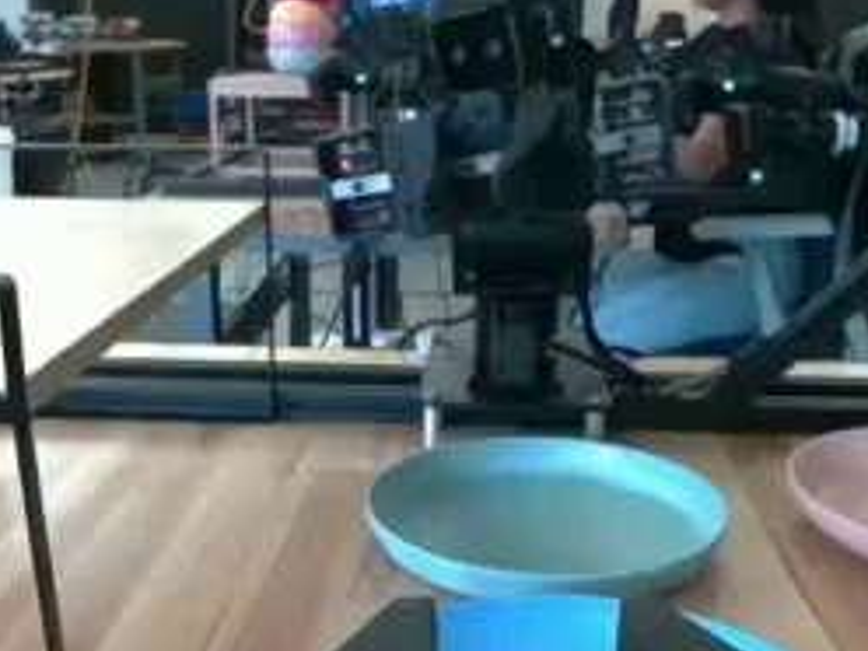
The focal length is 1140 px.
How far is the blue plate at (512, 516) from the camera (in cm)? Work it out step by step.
Actual span ≈ 18.1 cm
Edge pixels: (369, 520), (726, 512)
Span in pixels = √((726 - 369)² + (520 - 512)²) = 357 px
Depth = focal length · actual span / span in pixels = 1140 · 18.1 / 357 = 57.8 cm
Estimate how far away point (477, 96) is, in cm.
59.4
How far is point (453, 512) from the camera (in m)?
0.62
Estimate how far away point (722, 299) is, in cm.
228.2
